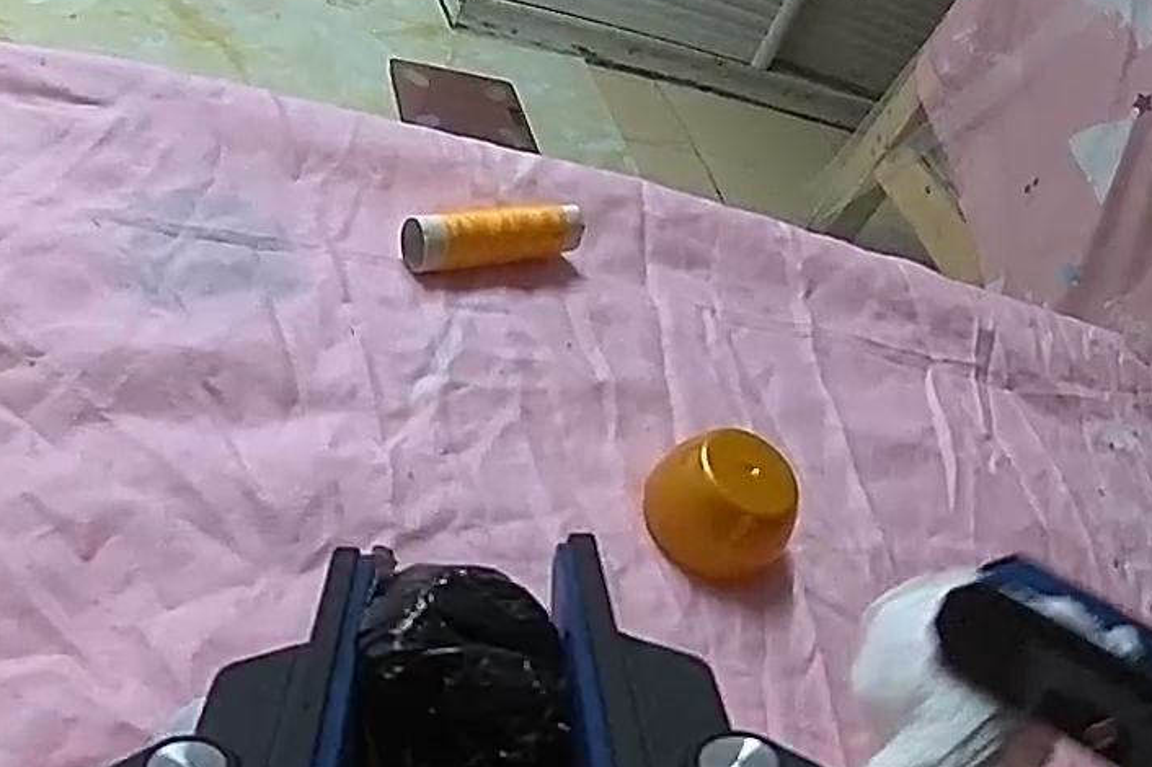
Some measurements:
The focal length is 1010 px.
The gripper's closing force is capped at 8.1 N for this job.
In this image, which is closer: the object located at x=921, y=697 or the pink-sheeted bench located at x=64, y=395? object located at x=921, y=697
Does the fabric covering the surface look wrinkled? Yes, it's quite wrinkled.
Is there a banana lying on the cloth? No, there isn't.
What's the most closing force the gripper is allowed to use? The gripper may use at most 8.1 N of closing force.
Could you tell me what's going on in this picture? A gripper holds a shiny black object over a wrinkled pink cloth, where a spool of yellow-orange thread and a rounded amber object sit, with another dark device and something white at the right.
Compared to 74 mm, is the orange upturned cup located at x=720, y=501 wider? No.
